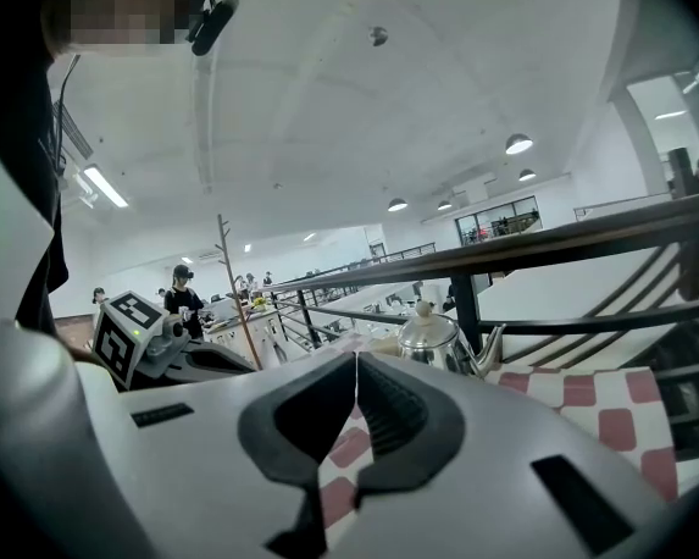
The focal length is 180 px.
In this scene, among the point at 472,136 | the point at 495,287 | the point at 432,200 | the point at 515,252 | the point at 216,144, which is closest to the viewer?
the point at 515,252

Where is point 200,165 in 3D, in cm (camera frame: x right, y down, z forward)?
(-274.5, -200.3, 248.1)

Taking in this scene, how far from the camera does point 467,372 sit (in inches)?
8.83

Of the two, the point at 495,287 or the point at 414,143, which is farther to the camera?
the point at 414,143

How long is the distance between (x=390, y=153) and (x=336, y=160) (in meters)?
1.31

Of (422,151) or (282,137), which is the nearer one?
(282,137)

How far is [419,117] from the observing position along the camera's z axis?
262.6 cm

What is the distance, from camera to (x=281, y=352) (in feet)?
8.65

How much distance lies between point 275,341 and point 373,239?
367.3cm

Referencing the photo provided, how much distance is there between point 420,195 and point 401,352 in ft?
20.20

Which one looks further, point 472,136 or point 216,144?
point 472,136

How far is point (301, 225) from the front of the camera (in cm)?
483.7

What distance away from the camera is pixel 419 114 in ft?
8.31

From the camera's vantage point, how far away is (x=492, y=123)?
2.41 meters

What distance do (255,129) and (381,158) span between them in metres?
2.82

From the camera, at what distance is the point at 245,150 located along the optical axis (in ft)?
8.93

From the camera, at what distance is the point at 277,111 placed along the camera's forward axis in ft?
7.04

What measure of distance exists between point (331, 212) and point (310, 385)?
17.222 ft

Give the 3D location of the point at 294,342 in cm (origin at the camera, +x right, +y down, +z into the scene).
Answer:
(-77.8, 89.4, 252.4)

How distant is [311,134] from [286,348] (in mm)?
3681

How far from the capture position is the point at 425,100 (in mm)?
2202

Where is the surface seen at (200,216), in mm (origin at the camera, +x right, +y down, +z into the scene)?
(-3831, -1530, 3857)

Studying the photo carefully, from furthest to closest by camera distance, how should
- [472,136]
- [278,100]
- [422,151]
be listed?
[422,151] → [472,136] → [278,100]
